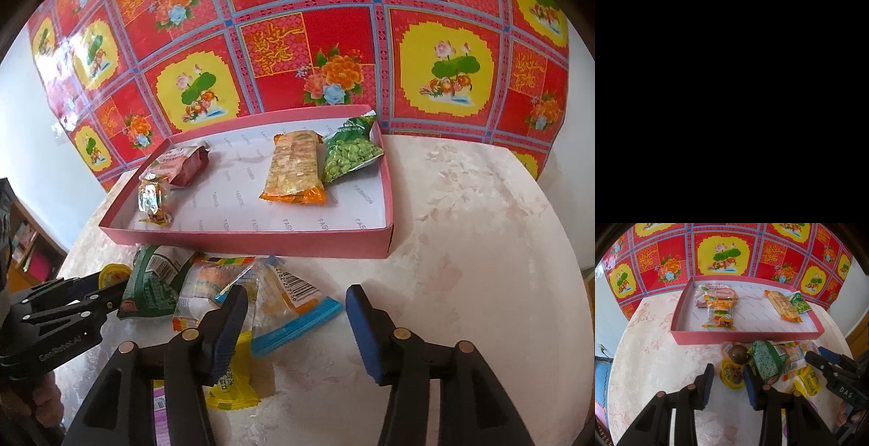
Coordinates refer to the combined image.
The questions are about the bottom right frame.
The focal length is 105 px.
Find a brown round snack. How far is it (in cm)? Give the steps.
Location: (737, 354)
Endpoints: (731, 346), (747, 362)
Size in the image = √((747 − 731)² + (362 − 346)²) = 23 px
Real size ≈ 2.9 cm
Depth = focal length × real size ÷ size in the image = 105 × 2.9 ÷ 23 = 13.2 cm
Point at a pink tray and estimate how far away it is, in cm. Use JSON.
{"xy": [746, 337], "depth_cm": 13.6}
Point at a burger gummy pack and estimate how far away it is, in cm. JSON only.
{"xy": [720, 313], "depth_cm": 15.1}
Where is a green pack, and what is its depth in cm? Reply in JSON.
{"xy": [766, 361], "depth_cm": 10.7}
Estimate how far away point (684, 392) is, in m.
0.067
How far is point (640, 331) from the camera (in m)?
0.148
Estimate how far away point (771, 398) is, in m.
0.062
